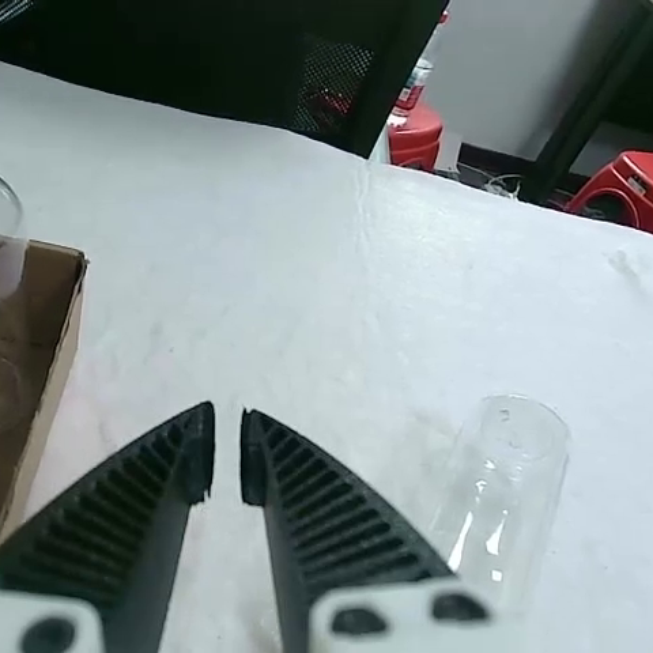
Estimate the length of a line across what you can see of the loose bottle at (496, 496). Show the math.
Real size ~ 4.4 cm
Opposite edges: (453, 483), (554, 515)
Apparent size = sqrt((554 - 453)**2 + (515 - 483)**2) = 106 px
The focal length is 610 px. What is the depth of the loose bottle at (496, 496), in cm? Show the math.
Depth = focal length * real size / apparent size = 610 * 4.4 / 106 = 25.3 cm
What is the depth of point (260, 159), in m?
0.411
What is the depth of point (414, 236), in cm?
38.8
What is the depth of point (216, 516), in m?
0.221
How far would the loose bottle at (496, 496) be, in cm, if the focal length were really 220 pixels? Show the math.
Depth = focal length * real size / apparent size = 220 * 4.4 / 106 = 9.1 cm
